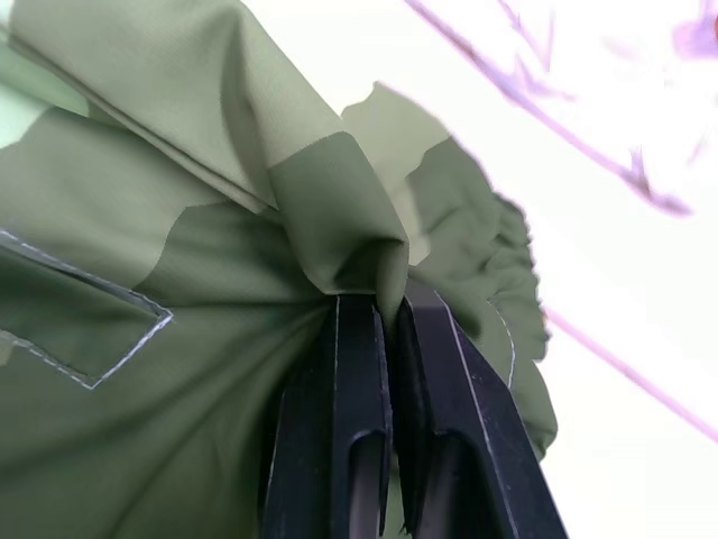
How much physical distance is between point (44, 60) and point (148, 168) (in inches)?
0.93

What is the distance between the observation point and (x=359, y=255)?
0.270 ft

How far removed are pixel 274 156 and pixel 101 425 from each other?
58 mm

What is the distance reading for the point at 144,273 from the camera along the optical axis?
85mm

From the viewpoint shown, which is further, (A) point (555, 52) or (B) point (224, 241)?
(A) point (555, 52)

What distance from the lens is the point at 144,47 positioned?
0.078 metres

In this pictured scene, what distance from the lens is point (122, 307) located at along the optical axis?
8.3 cm

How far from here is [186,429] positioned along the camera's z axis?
3.23 inches

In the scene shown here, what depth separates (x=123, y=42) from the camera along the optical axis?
77 mm

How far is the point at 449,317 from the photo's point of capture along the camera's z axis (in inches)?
2.98

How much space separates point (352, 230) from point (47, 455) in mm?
67

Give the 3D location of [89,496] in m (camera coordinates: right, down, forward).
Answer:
(-0.046, 0.040, 0.077)

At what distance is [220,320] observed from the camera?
0.089 metres

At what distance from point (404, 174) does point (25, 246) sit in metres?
0.104

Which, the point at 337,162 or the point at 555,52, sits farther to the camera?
the point at 555,52

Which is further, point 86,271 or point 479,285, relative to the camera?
point 479,285

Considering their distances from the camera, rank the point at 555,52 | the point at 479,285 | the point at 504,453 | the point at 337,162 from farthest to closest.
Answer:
the point at 555,52 > the point at 479,285 > the point at 337,162 > the point at 504,453

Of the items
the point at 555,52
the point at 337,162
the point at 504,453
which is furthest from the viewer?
the point at 555,52

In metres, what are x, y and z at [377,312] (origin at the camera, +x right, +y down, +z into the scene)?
(0.004, 0.008, 0.077)

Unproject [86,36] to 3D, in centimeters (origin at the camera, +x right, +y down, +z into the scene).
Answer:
(-4.6, -4.0, 7.6)

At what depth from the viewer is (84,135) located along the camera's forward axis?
0.083 meters

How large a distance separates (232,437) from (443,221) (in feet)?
0.311

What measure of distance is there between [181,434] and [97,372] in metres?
0.019
